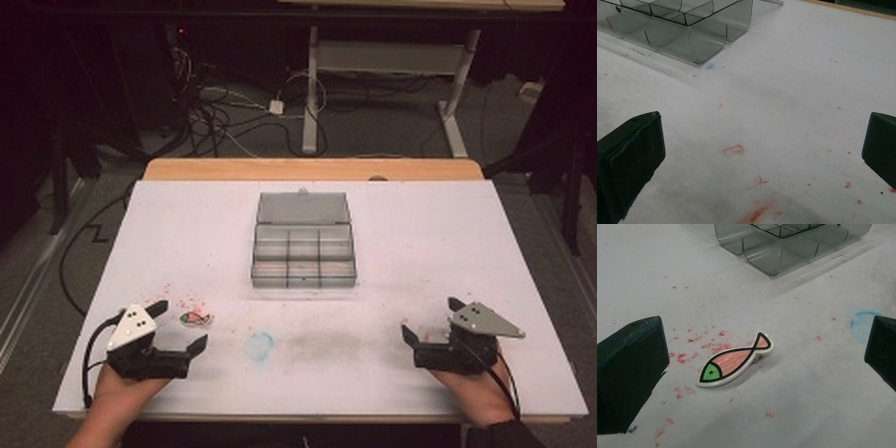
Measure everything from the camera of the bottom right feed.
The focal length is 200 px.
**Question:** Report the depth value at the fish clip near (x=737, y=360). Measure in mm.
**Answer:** 139 mm.

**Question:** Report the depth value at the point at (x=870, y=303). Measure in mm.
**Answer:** 188 mm.

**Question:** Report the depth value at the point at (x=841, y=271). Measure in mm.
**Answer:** 229 mm.

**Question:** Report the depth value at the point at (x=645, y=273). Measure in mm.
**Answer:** 225 mm.

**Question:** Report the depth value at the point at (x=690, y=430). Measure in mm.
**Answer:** 115 mm.

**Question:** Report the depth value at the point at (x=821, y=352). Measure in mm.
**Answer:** 150 mm.

